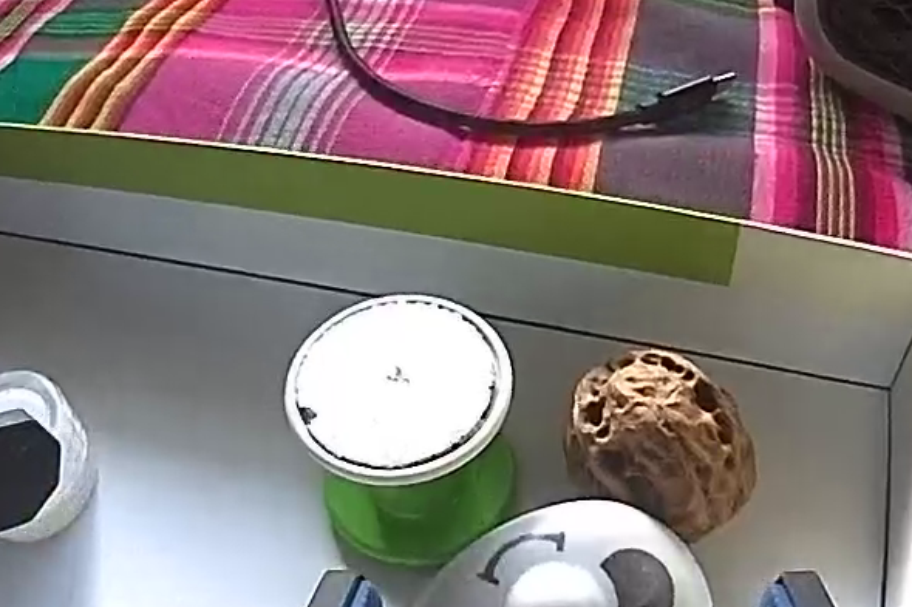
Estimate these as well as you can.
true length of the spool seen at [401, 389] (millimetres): 43
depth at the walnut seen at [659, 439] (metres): 0.14
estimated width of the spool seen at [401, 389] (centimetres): 3
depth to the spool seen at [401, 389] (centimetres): 14
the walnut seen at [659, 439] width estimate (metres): 0.03
